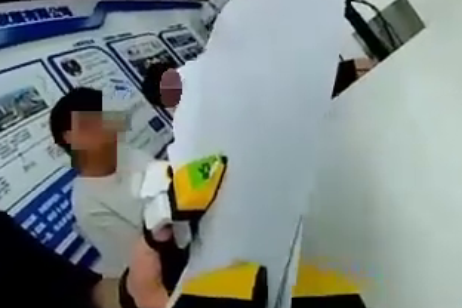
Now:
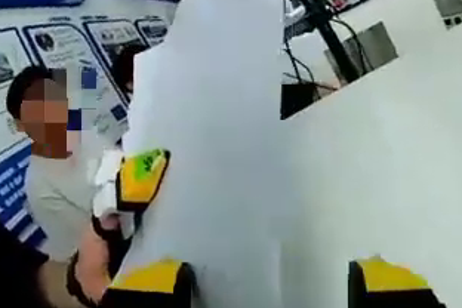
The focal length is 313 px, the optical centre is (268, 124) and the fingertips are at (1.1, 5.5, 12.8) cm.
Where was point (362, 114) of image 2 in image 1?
[394, 92]
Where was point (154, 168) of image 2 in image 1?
[213, 174]
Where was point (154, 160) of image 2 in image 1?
[212, 166]
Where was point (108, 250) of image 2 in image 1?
[160, 263]
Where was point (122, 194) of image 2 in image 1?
[177, 204]
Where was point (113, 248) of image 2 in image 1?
[164, 259]
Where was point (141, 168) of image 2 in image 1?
[197, 175]
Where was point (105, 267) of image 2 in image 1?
[159, 279]
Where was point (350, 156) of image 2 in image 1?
[390, 136]
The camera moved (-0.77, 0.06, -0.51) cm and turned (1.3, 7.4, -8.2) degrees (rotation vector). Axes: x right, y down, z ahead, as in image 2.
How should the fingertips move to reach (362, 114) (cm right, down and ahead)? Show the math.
Same point in image 1: (394, 92)
Lens distortion: too large to triangulate
Depth by eye ≈ 35.9 cm
Right of the camera ≈ 11.0 cm
Down from the camera ≈ -1.2 cm
Offset = (right, down, depth) - fingertips = (11.0, -1.2, 35.9) - (1.1, 5.5, 12.8) = (9.9, -6.7, 23.1) cm
Would closing now pinch that exact spot? no
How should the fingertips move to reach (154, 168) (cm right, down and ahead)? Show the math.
Same point in image 1: (213, 174)
Lens distortion: too large to triangulate
Depth by eye ≈ 18.4 cm
Right of the camera ≈ -7.1 cm
Down from the camera ≈ 2.7 cm
Offset = (right, down, depth) - fingertips = (-7.1, 2.7, 18.4) - (1.1, 5.5, 12.8) = (-8.2, -2.8, 5.6) cm
Would closing now pinch that exact spot? no
